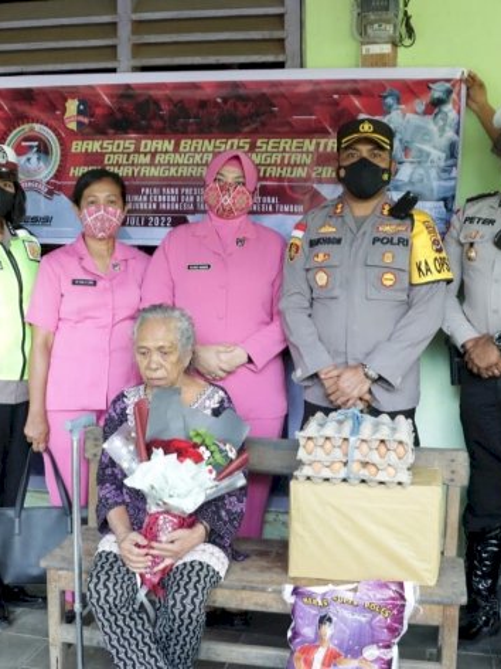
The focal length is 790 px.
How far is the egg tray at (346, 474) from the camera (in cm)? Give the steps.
Opposite edges: (296, 470), (411, 475)
True size ≈ 35.2 cm
Size in the image = √((411 - 296)² + (475 - 470)²) = 115 px
Depth = focal length × true size / size in the image = 790 × 35.2 / 115 = 241.8 cm
